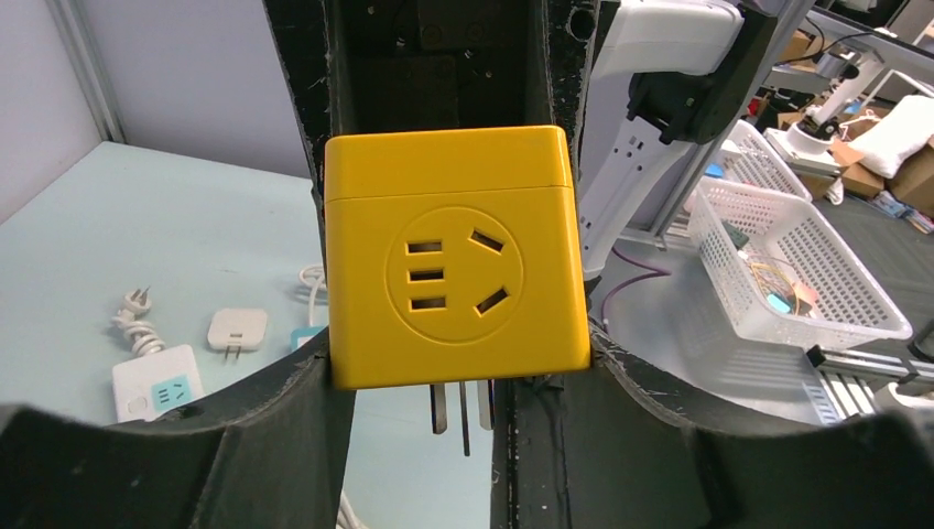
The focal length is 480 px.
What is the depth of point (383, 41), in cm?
16.9
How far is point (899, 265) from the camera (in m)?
2.641
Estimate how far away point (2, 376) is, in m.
0.511
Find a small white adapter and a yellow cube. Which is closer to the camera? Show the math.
Small white adapter: pixel (156, 380), depth ≈ 51.0 cm
Yellow cube: pixel (455, 280), depth ≈ 10.7 cm
Compare the depths: 10.7 < 51.0
Closer: yellow cube
